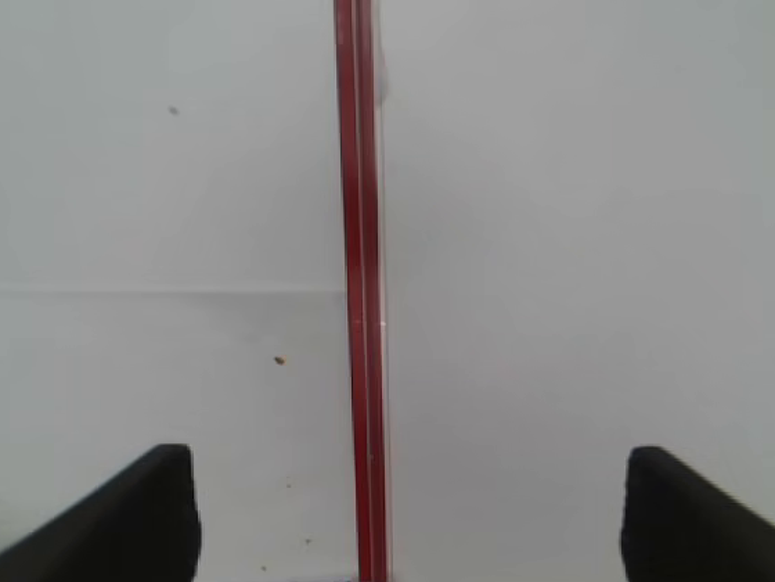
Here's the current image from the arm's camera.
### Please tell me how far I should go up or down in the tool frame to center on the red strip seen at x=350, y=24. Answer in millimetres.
79 up

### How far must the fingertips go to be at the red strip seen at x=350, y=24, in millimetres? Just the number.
136

